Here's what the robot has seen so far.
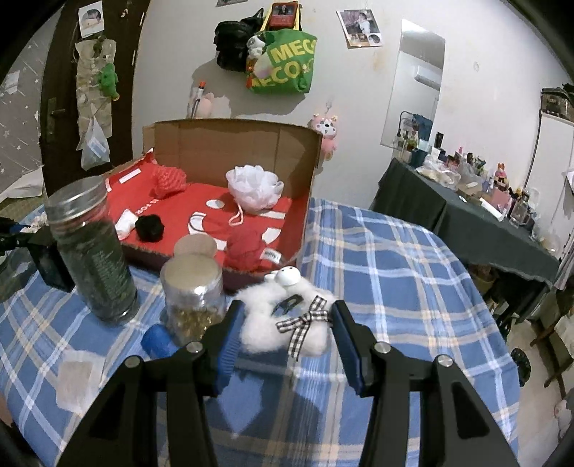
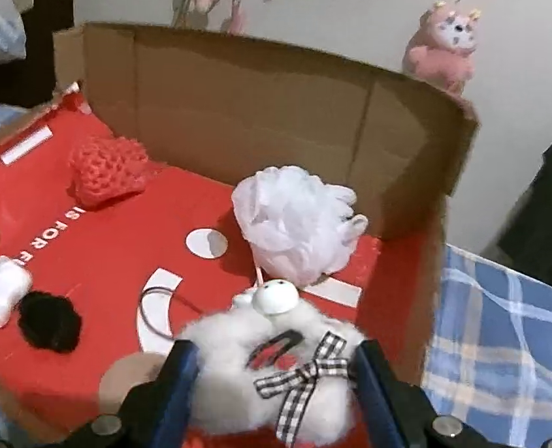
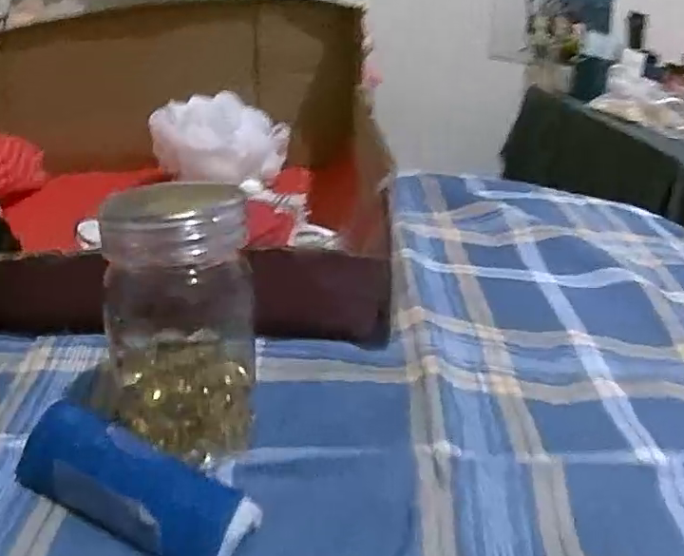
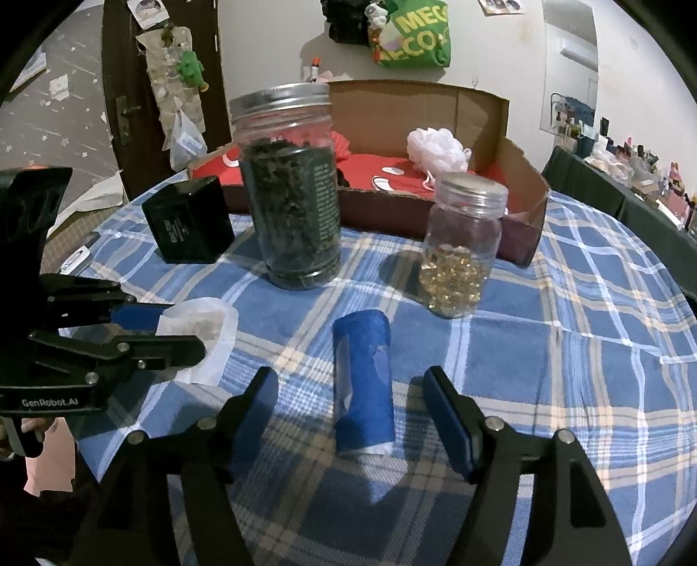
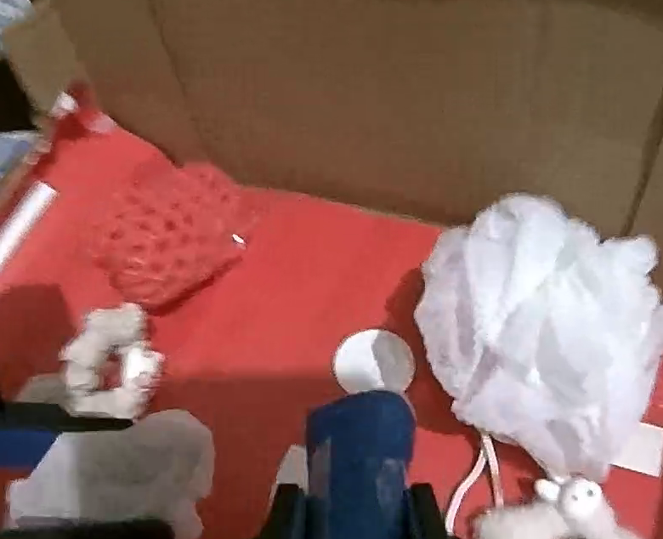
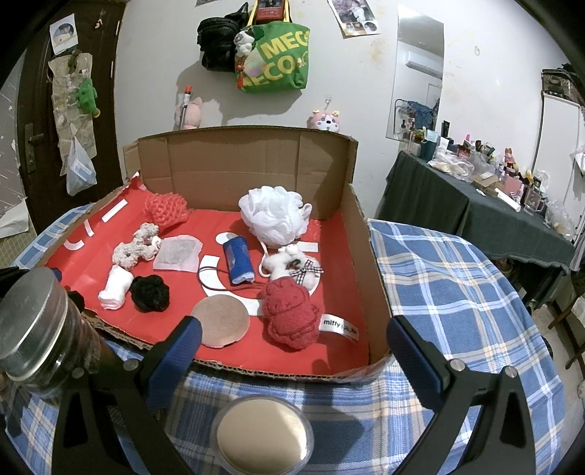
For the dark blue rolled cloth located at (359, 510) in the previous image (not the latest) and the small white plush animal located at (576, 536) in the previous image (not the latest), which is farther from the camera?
The small white plush animal.
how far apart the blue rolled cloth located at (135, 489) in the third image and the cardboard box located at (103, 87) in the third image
15.0 inches.
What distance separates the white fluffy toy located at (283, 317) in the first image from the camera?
4.4 inches.
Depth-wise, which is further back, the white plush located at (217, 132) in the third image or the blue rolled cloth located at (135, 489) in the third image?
The white plush.
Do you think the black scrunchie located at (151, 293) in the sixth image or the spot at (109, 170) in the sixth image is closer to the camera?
The black scrunchie located at (151, 293) in the sixth image.
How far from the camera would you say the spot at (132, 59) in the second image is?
12.9 inches.
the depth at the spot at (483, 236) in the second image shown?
49.1 inches.
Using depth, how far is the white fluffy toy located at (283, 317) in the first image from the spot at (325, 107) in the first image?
48.7 inches.
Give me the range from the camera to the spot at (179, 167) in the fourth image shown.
41.3 inches.
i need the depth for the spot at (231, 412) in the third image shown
6.5 inches.
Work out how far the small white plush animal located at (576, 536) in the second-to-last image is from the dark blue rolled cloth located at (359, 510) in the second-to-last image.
3.4 inches.
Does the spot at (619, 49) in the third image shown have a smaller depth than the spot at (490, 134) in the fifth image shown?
No.
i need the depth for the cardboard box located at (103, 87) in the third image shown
16.8 inches.
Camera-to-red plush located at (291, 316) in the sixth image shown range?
6.4 inches.
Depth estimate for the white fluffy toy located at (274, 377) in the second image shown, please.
4.0 inches.
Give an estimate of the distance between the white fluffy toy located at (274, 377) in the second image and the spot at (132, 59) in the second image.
12.7 inches.
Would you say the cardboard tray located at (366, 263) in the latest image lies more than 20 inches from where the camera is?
No.
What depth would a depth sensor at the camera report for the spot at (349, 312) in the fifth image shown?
8.6 inches.
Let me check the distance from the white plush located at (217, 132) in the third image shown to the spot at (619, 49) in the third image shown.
44.7 inches.
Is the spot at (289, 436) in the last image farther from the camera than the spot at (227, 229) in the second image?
No.
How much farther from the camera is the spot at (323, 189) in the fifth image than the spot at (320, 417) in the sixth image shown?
5.1 inches.
